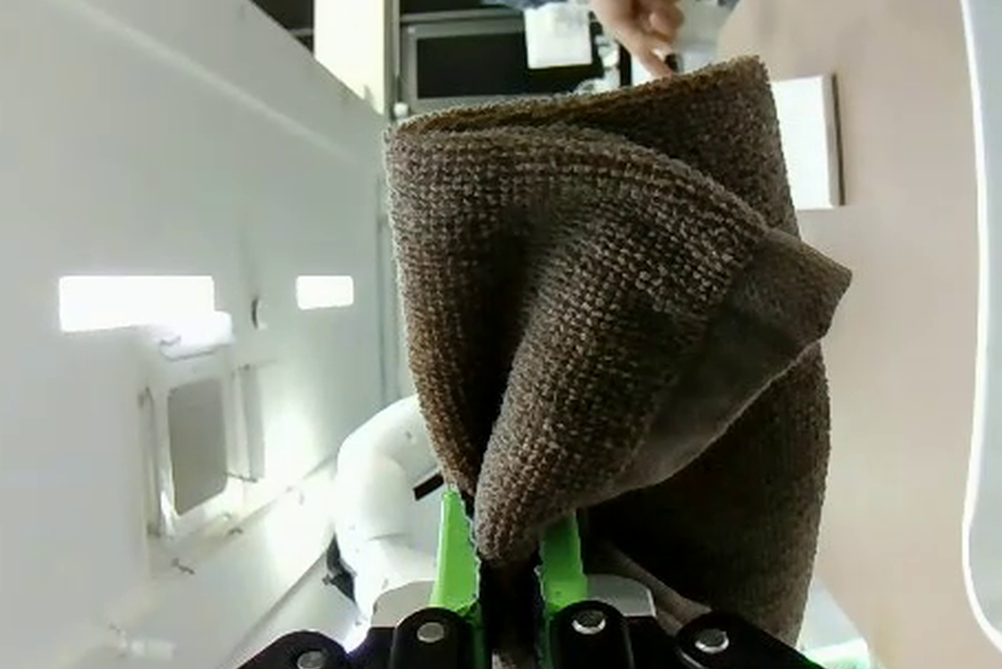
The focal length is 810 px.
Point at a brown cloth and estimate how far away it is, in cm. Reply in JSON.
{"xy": [614, 288], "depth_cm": 11.2}
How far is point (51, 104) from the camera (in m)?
2.24
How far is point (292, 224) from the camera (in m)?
4.35
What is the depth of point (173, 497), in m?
2.88
